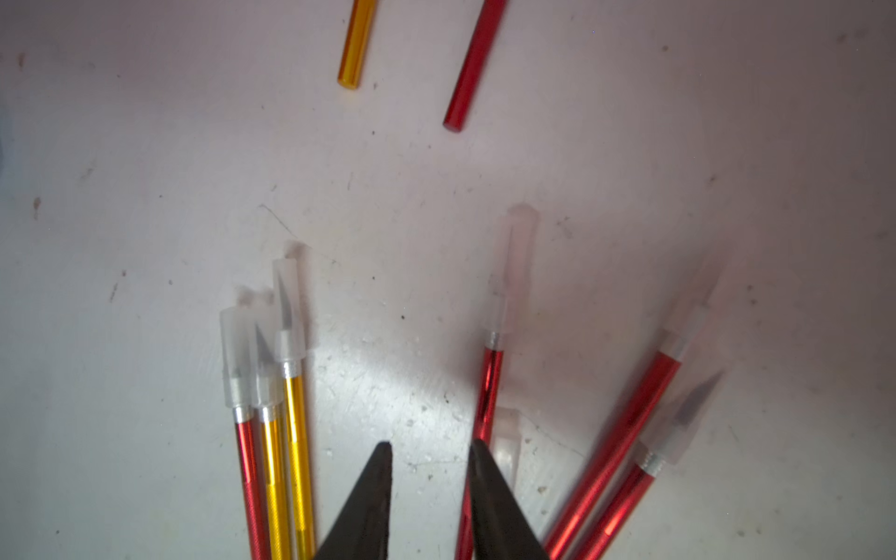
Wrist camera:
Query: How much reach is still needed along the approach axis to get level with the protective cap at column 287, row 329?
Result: about 5.1 cm
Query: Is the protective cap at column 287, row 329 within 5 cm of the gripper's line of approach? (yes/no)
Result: no
